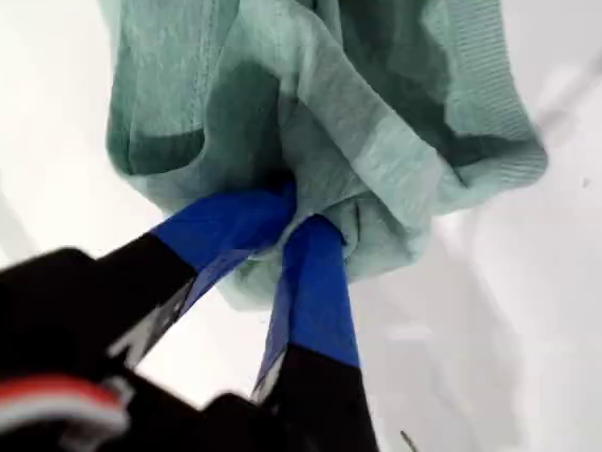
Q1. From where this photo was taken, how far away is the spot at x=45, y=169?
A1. Its depth is about 309mm.

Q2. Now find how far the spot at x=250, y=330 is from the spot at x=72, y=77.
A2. That's roughly 167mm.

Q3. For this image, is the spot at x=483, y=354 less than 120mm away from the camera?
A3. no

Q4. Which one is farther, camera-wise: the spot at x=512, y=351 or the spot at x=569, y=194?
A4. The spot at x=512, y=351 lies farther out.

